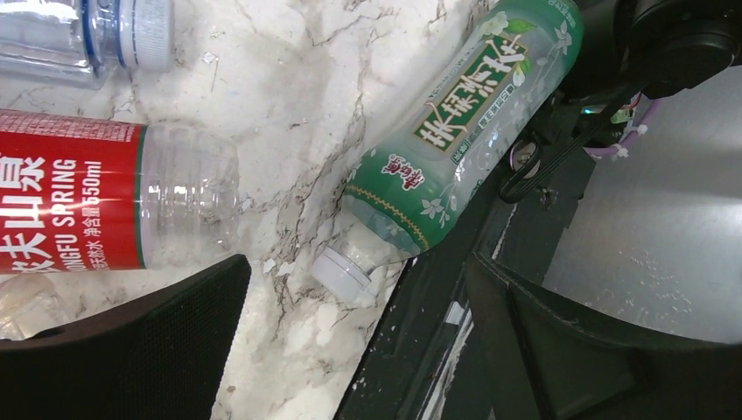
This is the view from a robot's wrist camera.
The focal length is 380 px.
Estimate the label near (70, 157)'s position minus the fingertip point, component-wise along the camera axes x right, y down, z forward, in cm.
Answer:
(-9.9, -3.8, -1.8)
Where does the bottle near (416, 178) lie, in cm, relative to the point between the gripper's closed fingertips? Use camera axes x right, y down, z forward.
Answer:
(2.8, -3.6, 3.8)
